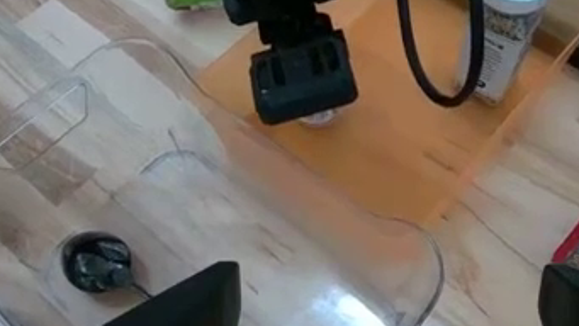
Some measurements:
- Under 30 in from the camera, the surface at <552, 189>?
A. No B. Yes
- B
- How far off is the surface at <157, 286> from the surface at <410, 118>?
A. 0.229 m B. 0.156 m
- A
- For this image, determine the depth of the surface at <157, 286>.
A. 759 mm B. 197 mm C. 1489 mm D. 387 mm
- D
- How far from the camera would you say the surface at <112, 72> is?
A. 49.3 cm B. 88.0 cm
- A
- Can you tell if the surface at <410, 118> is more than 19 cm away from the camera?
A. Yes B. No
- A
